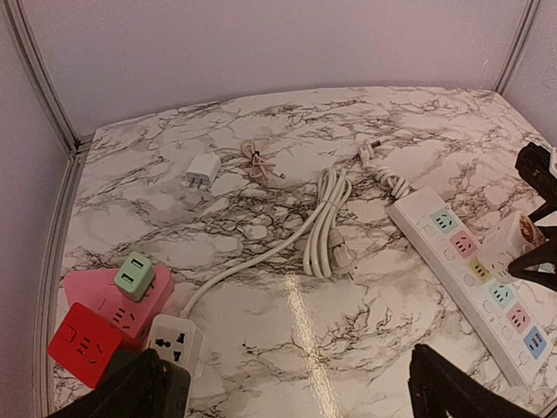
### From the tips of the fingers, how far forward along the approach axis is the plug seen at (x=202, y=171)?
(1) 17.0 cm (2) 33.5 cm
2

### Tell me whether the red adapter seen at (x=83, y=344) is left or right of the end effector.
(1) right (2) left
2

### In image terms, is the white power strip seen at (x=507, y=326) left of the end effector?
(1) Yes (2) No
2

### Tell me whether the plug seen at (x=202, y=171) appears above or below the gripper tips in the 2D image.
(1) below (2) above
2

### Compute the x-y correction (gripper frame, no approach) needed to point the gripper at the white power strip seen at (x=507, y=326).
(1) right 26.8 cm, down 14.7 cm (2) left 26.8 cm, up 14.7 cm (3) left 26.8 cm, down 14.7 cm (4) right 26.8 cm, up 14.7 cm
1

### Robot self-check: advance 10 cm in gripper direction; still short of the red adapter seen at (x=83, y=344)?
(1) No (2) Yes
1

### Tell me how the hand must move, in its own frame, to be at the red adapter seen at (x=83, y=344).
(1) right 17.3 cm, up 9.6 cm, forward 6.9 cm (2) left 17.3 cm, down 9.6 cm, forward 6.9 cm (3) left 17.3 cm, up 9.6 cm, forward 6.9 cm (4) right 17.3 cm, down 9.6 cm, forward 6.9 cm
2

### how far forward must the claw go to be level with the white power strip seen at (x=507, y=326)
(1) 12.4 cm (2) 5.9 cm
1

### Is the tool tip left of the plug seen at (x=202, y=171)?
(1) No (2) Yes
1

